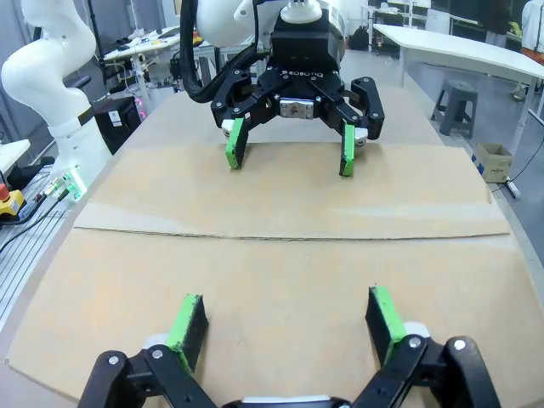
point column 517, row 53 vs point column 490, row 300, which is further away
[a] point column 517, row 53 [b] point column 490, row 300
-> a
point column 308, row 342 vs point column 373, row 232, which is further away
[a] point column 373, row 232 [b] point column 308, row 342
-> a
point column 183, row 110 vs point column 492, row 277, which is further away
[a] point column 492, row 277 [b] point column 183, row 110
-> b
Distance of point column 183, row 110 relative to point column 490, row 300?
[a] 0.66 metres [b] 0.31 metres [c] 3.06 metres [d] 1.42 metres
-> a
